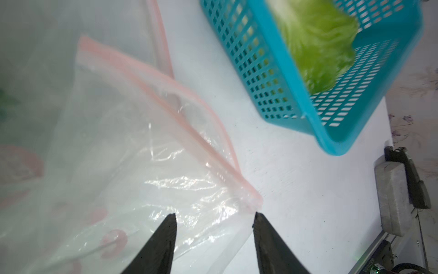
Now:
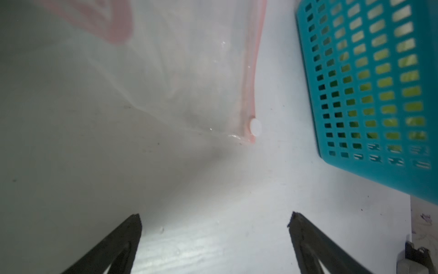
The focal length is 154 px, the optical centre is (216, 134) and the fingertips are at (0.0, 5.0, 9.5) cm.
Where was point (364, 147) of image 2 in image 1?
[284, 110]
